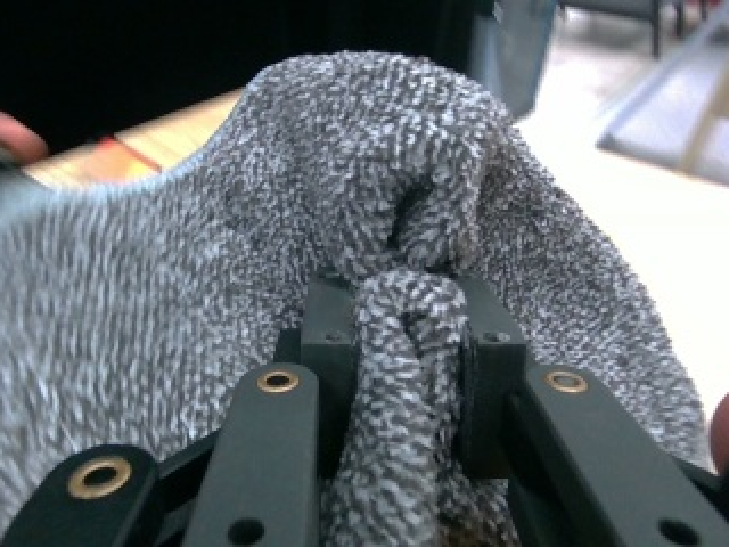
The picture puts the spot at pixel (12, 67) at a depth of 0.680 m.
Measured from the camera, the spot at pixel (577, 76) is 2.402 m away.
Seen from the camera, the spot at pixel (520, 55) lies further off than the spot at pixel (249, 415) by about 1.650 m.
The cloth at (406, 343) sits 0.083 m from the camera.
